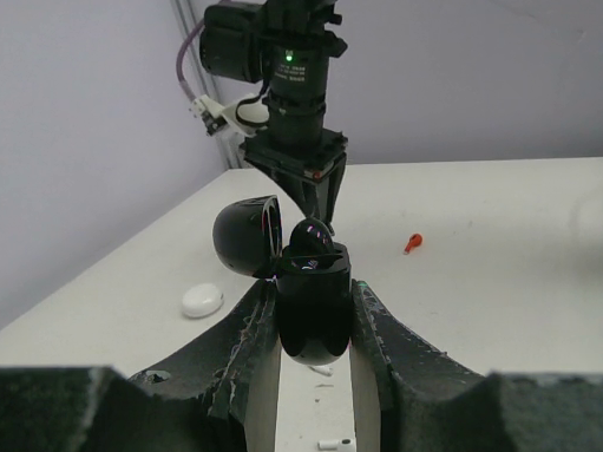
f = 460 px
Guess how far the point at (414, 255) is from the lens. 532 mm.
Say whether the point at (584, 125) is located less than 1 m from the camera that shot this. Yes.
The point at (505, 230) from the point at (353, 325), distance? 469 mm.
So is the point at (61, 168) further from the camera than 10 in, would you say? Yes.
